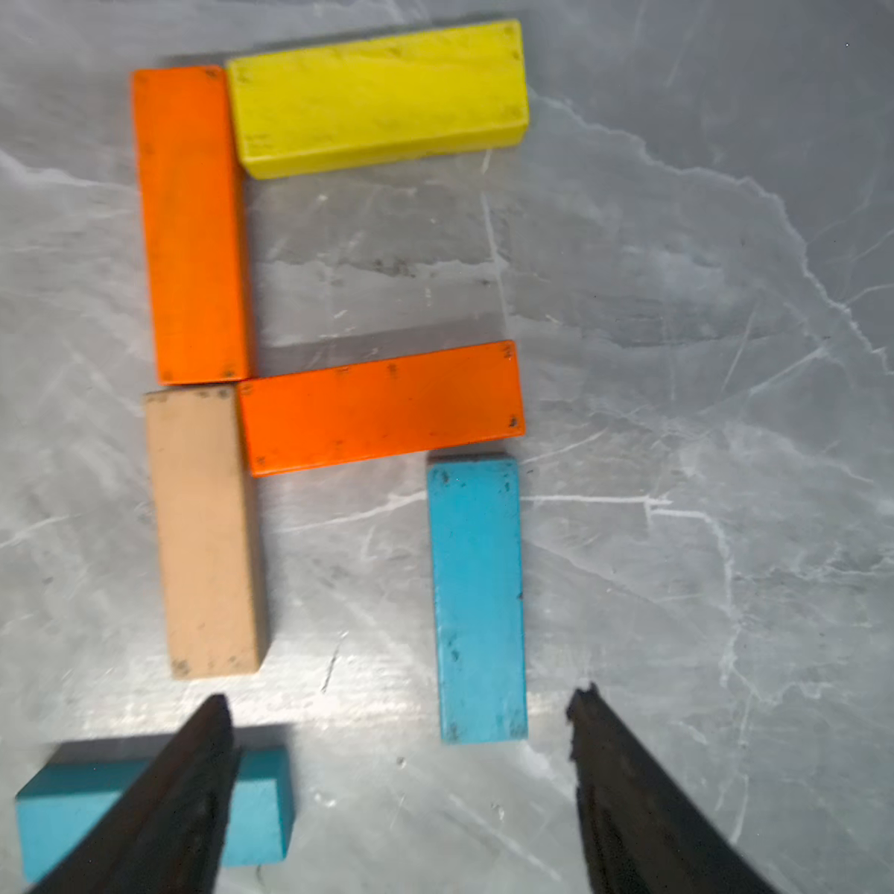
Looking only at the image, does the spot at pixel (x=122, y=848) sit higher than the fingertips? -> No
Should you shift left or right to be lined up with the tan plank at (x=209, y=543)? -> Left
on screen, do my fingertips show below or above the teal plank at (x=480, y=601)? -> Below
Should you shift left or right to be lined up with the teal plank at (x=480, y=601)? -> Right
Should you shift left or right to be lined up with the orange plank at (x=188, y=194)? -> Left
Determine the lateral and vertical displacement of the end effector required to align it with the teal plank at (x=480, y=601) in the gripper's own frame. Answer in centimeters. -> Right by 2.4cm, down by 3.3cm
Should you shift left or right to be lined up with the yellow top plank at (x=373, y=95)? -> Left
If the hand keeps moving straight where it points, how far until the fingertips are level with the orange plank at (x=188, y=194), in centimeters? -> 10.8cm
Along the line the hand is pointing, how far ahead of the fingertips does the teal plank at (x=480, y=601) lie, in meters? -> 0.065m
